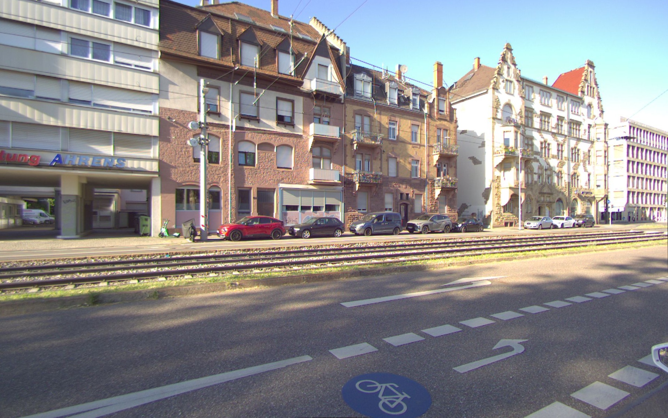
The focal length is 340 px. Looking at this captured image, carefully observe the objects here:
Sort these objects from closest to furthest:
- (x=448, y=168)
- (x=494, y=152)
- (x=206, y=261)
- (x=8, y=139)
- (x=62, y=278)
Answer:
(x=62, y=278)
(x=206, y=261)
(x=8, y=139)
(x=448, y=168)
(x=494, y=152)

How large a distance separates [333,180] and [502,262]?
20210 millimetres

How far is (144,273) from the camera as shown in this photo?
29.6 ft

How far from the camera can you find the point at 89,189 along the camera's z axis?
29959 millimetres

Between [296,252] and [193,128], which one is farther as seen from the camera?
[193,128]

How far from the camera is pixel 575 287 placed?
6.91 metres

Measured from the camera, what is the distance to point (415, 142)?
3503 cm

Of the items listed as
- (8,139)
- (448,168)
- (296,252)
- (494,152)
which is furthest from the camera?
(494,152)

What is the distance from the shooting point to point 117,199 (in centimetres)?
4319

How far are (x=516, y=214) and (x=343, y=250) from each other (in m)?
37.0

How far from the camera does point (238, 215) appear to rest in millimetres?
25770

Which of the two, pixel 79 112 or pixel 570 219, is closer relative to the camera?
pixel 79 112

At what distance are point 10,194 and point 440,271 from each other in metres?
53.3

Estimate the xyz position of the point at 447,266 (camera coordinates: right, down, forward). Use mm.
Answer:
(2907, 1394, 9002)

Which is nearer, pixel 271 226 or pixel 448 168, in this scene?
pixel 271 226

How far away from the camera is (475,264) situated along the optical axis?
927 cm

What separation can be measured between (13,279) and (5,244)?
42.6ft

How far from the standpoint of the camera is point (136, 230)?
25.8m

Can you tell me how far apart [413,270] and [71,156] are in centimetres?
2177

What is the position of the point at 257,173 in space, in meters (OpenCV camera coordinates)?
(-6.09, -2.84, 26.50)

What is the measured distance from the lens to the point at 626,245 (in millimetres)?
14948

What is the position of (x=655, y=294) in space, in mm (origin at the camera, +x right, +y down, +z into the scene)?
(5972, 1484, 6406)

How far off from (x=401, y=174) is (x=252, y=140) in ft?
49.6
